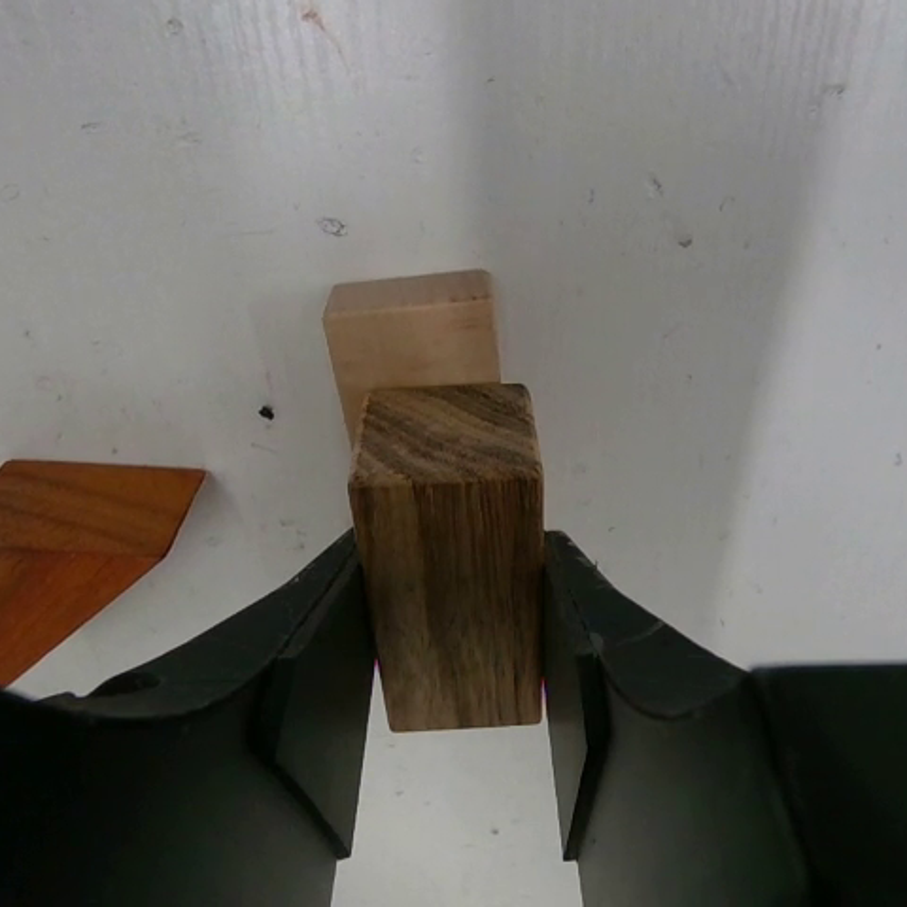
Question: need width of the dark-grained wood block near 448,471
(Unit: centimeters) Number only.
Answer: 2.8

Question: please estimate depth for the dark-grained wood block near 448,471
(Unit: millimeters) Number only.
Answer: 110

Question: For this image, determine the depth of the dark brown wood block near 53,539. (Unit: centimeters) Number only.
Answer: 13.5

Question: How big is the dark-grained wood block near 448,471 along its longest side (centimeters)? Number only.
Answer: 6.2

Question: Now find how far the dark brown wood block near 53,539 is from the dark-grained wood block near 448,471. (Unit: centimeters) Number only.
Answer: 7.9

